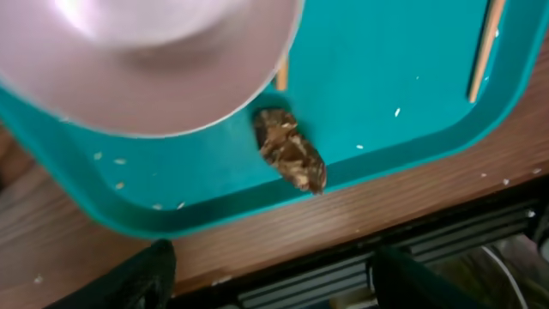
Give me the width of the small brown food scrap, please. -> 29 mm
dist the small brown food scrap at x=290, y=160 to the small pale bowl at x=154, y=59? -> 94 mm
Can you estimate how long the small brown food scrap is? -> 65 mm
